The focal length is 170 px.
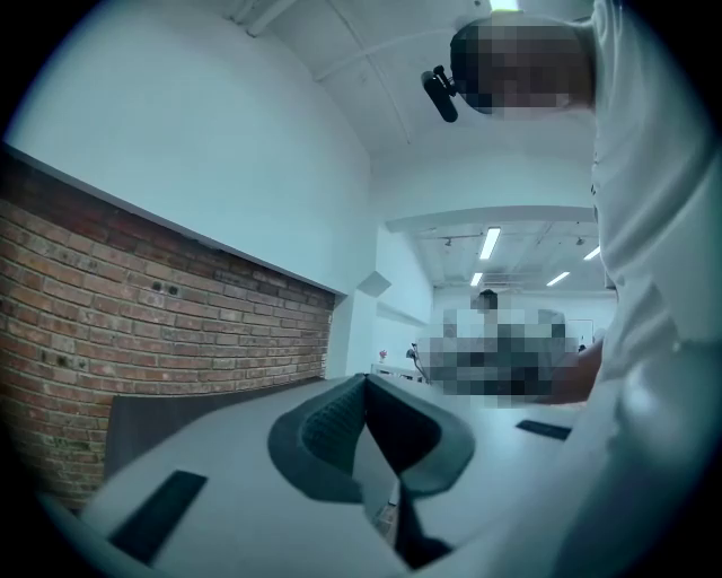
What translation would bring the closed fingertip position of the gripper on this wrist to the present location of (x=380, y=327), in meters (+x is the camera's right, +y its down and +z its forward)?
(0.258, 0.452, 2.139)

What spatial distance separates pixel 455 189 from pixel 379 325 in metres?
1.76

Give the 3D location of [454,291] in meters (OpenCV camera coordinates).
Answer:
(2.751, 0.042, 4.675)

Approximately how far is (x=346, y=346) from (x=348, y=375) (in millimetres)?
228

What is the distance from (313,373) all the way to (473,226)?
3.25 m

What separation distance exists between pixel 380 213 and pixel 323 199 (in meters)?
0.64

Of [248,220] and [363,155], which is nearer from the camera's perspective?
[248,220]

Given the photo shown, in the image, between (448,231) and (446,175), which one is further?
(448,231)

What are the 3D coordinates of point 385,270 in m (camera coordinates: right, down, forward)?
(0.205, -0.169, 1.423)

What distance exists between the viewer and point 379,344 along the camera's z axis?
7.246 ft

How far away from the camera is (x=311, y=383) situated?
98.3 cm

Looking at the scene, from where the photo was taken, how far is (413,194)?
4.517ft

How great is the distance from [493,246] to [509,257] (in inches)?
44.22

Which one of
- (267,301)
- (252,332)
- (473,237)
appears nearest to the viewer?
(252,332)

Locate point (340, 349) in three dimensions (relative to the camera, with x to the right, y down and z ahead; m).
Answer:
(-0.158, 0.450, 1.255)

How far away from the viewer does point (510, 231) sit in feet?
8.08

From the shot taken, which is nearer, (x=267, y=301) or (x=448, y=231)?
(x=267, y=301)

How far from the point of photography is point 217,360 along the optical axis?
0.61m

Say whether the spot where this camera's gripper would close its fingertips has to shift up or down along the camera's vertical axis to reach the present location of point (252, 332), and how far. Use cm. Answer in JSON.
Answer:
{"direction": "down", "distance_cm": 16.5}

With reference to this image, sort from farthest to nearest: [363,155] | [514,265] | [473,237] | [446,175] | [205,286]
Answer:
[514,265] > [473,237] > [363,155] > [446,175] > [205,286]

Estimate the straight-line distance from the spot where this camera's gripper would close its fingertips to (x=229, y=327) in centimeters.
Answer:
86.0

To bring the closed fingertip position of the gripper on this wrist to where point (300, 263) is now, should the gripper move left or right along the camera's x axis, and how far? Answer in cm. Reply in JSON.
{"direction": "left", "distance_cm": 34.4}

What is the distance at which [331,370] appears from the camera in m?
1.24

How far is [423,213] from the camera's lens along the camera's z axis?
1.30 meters

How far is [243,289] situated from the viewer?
75.0cm

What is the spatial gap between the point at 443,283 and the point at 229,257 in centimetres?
533.6

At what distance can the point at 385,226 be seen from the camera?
4.833 ft
